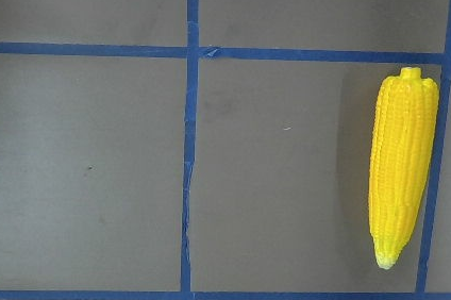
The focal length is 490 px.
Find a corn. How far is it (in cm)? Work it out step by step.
Location: (406, 98)
Endpoints: (388, 268), (411, 67)
Size in pixels = √((411 - 388)² + (268 - 67)²) = 202 px
Real size ≈ 18.8 cm
Distance = focal length · real size / size in pixels = 490 · 18.8 / 202 = 45.6 cm
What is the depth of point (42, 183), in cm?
46.4
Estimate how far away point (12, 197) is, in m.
0.466
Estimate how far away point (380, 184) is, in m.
0.441
